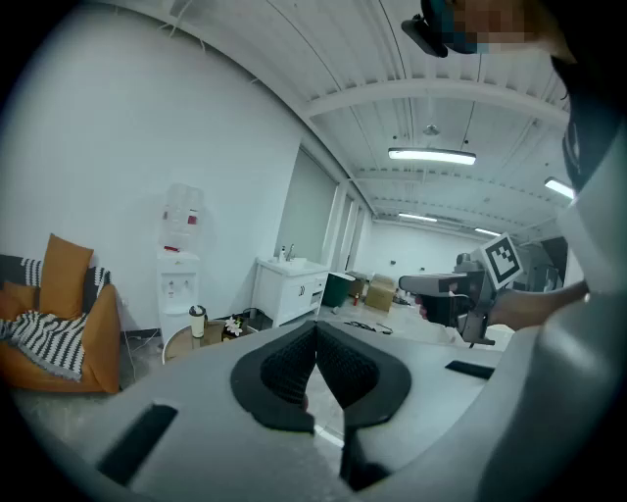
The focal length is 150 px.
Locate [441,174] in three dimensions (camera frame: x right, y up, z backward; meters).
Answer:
(2.431, 1.412, -2.063)

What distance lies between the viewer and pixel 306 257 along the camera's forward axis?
2.758 meters

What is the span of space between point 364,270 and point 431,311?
543.7 centimetres

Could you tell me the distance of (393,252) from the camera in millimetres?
4841

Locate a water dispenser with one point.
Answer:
(180, 264)

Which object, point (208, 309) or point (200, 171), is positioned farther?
point (208, 309)

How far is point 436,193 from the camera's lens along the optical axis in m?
2.777

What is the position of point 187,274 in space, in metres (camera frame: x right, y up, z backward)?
(-0.869, -0.175, -0.847)

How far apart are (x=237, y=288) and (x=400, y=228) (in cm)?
525.9

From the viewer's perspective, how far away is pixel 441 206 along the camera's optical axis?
3246 mm

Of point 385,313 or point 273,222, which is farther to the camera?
point 385,313

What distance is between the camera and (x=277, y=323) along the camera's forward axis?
4.889ft

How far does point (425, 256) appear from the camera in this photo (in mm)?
4318

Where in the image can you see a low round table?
(180,341)

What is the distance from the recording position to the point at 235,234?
140.4 cm

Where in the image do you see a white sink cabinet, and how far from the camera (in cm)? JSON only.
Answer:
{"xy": [289, 289], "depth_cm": 153.7}

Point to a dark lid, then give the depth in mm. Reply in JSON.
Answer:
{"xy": [196, 312], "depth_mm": 643}

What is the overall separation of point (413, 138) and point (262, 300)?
2.973 meters

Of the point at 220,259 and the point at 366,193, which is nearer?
the point at 220,259

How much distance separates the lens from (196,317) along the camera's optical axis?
0.633 m

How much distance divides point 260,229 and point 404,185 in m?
3.346
